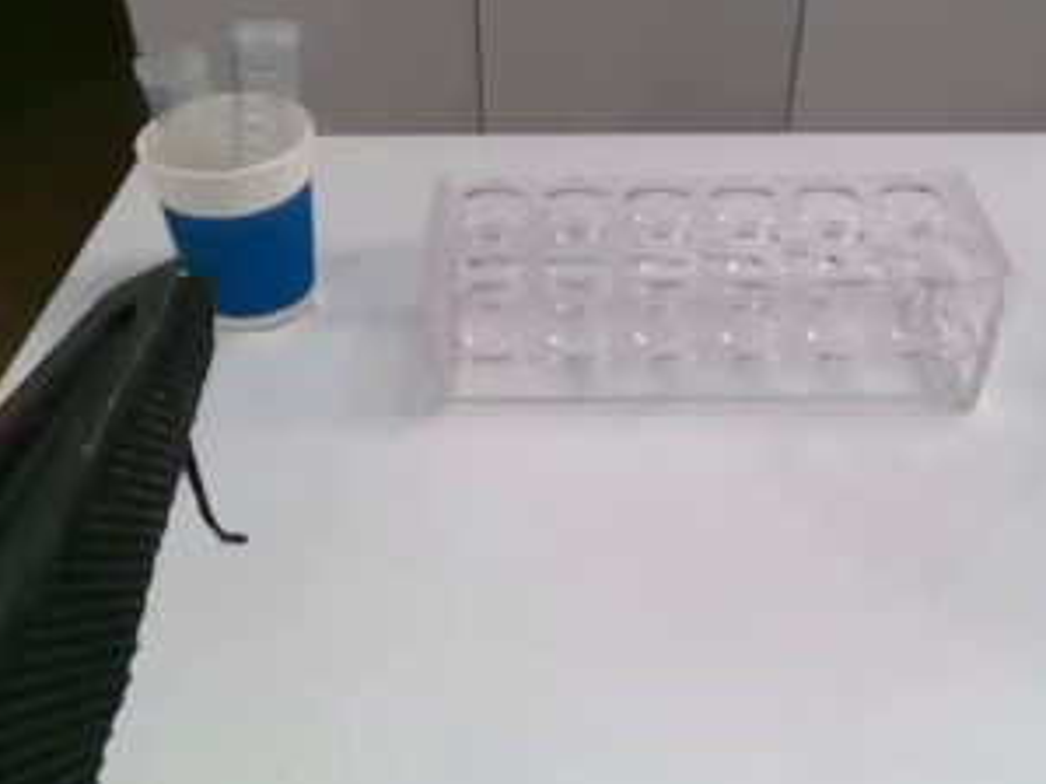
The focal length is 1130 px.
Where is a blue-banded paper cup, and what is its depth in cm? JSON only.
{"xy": [225, 152], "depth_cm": 50.1}
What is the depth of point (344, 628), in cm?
40.6
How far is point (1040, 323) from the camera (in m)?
0.532
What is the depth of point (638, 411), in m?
0.490
